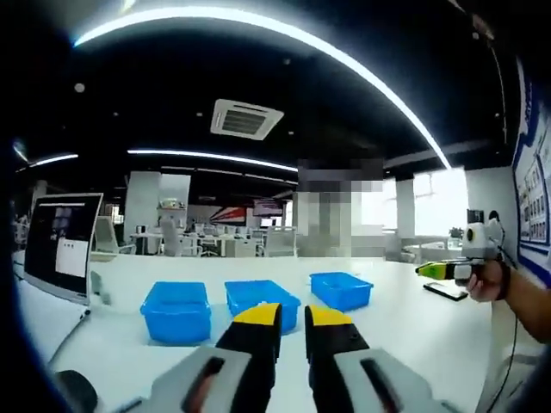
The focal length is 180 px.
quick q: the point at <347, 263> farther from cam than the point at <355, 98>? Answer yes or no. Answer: No
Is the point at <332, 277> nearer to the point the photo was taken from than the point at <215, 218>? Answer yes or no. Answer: Yes
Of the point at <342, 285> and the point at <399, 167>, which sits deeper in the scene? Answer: The point at <399, 167>
